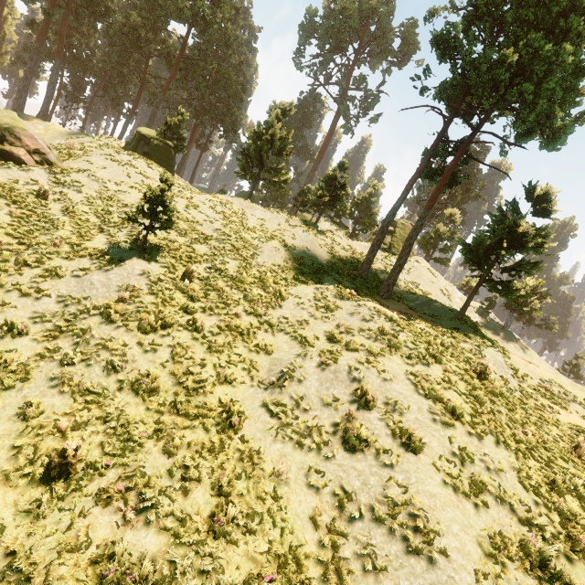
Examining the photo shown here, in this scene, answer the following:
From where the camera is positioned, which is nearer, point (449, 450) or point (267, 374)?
point (449, 450)

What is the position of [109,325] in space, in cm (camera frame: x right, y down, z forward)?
(-605, 110, 966)

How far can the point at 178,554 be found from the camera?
507 cm

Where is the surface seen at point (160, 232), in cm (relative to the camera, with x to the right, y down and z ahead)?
(-731, -331, 1619)

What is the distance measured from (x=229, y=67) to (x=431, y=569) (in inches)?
2436

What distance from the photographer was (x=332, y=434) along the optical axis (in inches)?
312

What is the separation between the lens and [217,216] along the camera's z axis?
20.3 metres

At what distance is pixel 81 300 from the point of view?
34.2 feet

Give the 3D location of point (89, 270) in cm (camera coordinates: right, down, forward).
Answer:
(-808, -89, 1162)

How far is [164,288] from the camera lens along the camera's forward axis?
1167 centimetres

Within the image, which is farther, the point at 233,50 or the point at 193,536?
the point at 233,50

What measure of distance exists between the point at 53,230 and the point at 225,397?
11.8 m

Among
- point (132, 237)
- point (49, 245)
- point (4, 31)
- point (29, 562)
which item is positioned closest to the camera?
point (29, 562)

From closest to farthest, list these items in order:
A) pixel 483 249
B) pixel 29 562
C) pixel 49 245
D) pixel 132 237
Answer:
1. pixel 29 562
2. pixel 49 245
3. pixel 132 237
4. pixel 483 249

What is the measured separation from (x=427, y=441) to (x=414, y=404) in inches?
43.6

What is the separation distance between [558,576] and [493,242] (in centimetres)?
1427

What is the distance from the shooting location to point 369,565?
5539 millimetres

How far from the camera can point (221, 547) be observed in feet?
17.5

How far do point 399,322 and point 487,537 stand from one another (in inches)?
314

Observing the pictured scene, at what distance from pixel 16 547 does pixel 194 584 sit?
296 centimetres

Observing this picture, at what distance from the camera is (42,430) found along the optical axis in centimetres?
661

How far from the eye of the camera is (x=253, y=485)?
648 centimetres

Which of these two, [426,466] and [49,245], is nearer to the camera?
[426,466]
